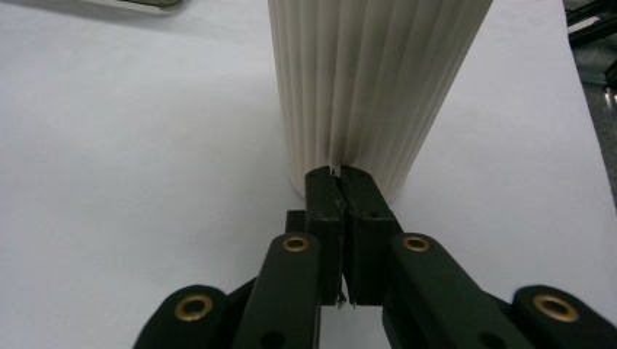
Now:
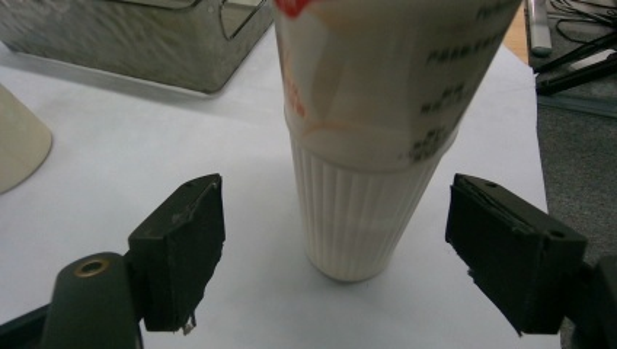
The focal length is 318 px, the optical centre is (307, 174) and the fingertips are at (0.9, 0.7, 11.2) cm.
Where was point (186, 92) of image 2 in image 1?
[136, 8]
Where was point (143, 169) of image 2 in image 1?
[77, 94]
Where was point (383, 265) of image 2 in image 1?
[397, 192]
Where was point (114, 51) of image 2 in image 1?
out of view
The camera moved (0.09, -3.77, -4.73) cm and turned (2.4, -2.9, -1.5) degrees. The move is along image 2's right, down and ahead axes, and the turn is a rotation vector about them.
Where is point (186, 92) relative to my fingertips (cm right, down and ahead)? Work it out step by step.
Same point in image 1: (136, 8)
Lens distortion: small
With the camera's turn undone = (136, 8) rotated by (-2.4, 2.9, 1.5) degrees = (163, 24)
Parallax in y = 24 − 92 = -68 px
Pixels from centre = 24 − 174 = -150 px
Depth = (focal length × move down − pixels from centre × move ahead) / parallax = (318 × (-3.77) − (-150) × (-4.73)) / (-68) = (-1198.86 − 709.5) / (-68) = -1908.36 / (-68) = 28.1 cm
Right of the camera = (x − centre x) × depth / focal length = (186 − 307) × 28.1 / 318 = -10.7 cm
Down from the camera = (y − centre y) × depth / focal length = (92 − 174) × 28.1 / 318 = -7.2 cm
From the fingertips = (right, down, depth) − fingertips = (-10.7, -7.2, 28.1) − (0.9, 0.7, 11.2) = (-11.6, -7.9, 16.9) cm
Between the fingers? no
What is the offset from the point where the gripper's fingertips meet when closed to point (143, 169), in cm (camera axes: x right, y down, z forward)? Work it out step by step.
Same point in image 1: (77, 94)
Lens distortion: small
With the camera's turn undone = (77, 94) rotated by (-2.4, 2.9, 1.5) degrees = (105, 105)
Parallax in y = 105 − 169 = -64 px
Pixels from centre = 105 − 174 = -69 px
Depth = (focal length × move down − pixels from centre × move ahead) / parallax = (318 × (-3.77) − (-69) × (-4.73)) / (-64) = (-1198.86 − 326.37) / (-64) = -1525.23 / (-64) = 23.8 cm
Right of the camera ≈ -12.4 cm
Down from the camera ≈ -0.4 cm
From the fingertips = (right, down, depth) − fingertips = (-12.4, -0.4, 23.8) − (0.9, 0.7, 11.2) = (-13.3, -1.1, 12.6) cm
Between the fingers? no
